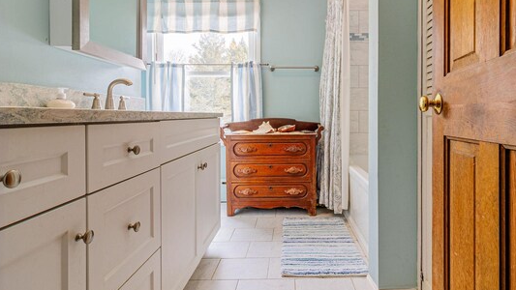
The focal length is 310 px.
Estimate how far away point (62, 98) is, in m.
1.287
